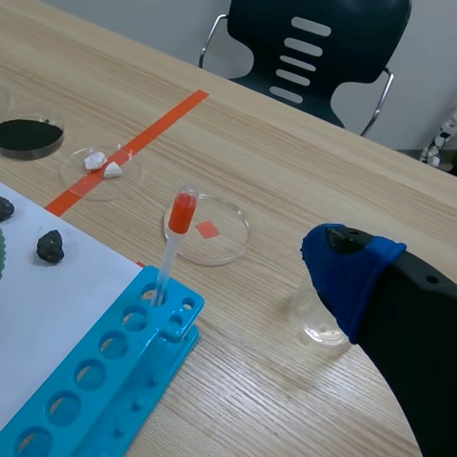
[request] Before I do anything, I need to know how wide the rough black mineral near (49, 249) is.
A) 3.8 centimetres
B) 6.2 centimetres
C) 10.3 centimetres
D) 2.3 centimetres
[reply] D
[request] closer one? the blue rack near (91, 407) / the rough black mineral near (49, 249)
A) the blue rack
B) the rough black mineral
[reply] A
